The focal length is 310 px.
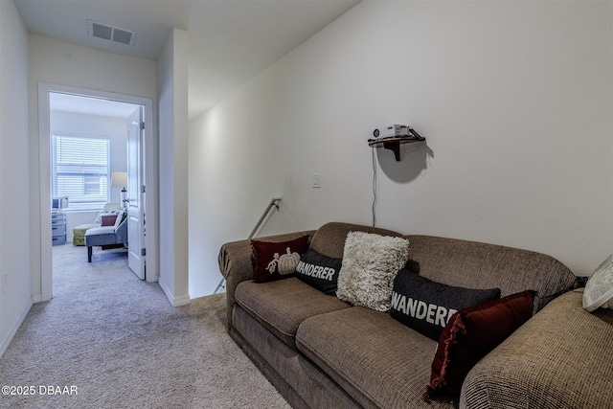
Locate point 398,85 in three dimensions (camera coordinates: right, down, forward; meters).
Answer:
(0.63, -0.81, 2.10)

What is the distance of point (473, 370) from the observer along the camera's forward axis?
0.84 metres

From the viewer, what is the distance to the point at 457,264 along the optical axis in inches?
62.0

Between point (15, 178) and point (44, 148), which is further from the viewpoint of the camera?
point (44, 148)

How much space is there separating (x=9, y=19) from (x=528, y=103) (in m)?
3.37

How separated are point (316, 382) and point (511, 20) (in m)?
1.99

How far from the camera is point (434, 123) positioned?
6.22 feet

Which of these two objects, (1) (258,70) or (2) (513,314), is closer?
(2) (513,314)

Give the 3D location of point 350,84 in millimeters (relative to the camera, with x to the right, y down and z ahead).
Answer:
(352, -967, 2500)

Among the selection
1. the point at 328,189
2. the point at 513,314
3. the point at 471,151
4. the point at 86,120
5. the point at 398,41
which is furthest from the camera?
the point at 86,120

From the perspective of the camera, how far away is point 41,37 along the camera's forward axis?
2.95 m

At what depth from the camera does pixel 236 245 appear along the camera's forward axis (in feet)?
7.68

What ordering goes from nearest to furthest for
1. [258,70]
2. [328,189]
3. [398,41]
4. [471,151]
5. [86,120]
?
1. [471,151]
2. [398,41]
3. [328,189]
4. [258,70]
5. [86,120]

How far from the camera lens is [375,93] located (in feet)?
7.46

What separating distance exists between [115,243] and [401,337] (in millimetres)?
4684

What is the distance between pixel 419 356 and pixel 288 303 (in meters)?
0.79

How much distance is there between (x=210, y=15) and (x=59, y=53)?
1690 mm

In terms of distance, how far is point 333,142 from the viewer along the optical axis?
8.81ft

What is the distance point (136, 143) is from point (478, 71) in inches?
142

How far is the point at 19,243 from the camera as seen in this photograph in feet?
8.10

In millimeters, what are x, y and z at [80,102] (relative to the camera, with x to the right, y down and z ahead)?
(-4039, -1818, 5543)

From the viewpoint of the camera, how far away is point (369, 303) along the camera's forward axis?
1.72 metres

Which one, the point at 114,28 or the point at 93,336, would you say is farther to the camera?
the point at 114,28
